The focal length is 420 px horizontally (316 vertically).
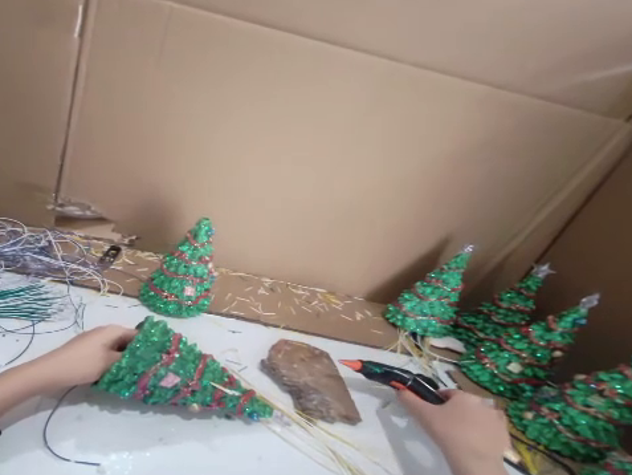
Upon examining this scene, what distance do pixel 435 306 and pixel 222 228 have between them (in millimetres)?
377

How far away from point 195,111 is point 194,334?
1.336 ft

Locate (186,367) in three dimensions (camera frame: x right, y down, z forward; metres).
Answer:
(-0.110, 0.150, 0.339)

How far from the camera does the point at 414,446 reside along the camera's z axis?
1.514 ft

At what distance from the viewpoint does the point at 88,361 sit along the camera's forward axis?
0.973ft

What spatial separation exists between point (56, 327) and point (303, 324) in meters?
0.35

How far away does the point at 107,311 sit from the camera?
47.4 cm

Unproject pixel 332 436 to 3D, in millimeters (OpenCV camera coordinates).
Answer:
(17, 266, 420)

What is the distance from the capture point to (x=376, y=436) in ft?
1.47

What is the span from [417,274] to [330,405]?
0.42m

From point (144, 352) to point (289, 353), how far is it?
0.827 feet

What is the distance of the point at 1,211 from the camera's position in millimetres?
586

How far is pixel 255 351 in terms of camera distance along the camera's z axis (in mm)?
511

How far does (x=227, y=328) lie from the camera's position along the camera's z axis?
0.54 meters

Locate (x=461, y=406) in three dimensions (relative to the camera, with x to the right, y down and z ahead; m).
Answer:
(0.133, 0.214, 0.431)

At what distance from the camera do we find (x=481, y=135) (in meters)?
0.70

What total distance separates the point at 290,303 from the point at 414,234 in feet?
0.84

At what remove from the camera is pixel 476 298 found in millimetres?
844
